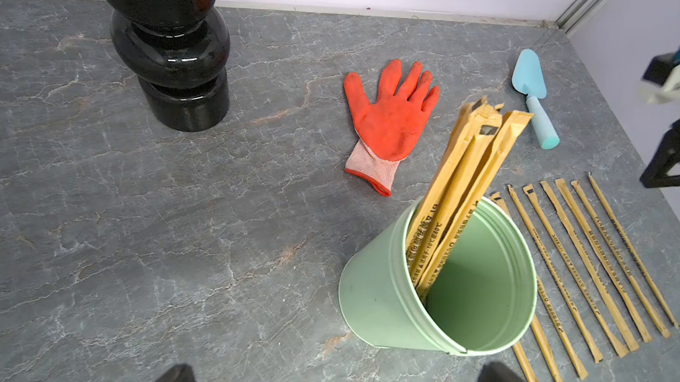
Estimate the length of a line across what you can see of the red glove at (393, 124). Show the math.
Physical size ≈ 11.0 cm
Endpoints: (348, 102), (419, 137)
Apparent size = √((419 - 348)² + (137 - 102)²) = 79 px
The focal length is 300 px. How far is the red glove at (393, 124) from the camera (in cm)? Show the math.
Distance = focal length × physical size / apparent size = 300 × 11.0 / 79 = 41.8 cm
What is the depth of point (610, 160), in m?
0.529
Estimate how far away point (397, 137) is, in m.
0.410
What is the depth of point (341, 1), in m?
0.504
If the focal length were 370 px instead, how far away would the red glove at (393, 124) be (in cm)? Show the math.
Distance = focal length × physical size / apparent size = 370 × 11.0 / 79 = 51.5 cm
